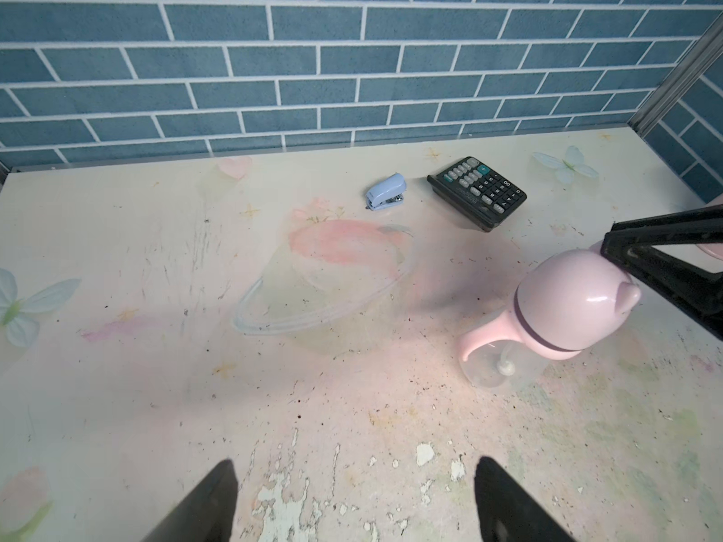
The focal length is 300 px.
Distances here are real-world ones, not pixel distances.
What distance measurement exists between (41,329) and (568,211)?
2.413ft

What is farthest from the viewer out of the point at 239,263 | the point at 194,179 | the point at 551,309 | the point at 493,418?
the point at 194,179

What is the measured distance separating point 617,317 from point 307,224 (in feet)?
1.154

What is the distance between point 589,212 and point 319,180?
451mm

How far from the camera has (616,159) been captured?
2.002 feet

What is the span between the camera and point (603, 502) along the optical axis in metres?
0.299

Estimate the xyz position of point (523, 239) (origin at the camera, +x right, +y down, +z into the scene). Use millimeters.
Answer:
(244, -42, 468)

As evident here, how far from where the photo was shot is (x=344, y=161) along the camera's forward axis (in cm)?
51.1

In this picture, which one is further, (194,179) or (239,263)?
(194,179)

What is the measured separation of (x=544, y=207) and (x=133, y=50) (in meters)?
0.615

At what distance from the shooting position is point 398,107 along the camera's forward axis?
53.4 centimetres

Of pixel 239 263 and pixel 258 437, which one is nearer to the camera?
pixel 258 437

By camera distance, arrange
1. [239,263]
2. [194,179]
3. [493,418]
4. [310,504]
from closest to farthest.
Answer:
[310,504]
[493,418]
[239,263]
[194,179]

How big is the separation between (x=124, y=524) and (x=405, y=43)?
0.618 m

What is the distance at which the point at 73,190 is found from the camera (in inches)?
16.71

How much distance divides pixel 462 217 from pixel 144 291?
44.4cm

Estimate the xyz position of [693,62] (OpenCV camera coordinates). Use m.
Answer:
(0.593, -0.348, 0.583)

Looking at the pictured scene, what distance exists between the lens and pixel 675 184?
0.596m

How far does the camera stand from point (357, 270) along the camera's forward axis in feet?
1.332

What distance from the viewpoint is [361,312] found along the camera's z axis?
1.228ft

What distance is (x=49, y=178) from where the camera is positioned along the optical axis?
433 millimetres

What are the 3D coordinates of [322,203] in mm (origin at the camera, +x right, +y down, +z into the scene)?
(-60, -92, 460)

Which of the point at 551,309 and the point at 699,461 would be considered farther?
the point at 699,461
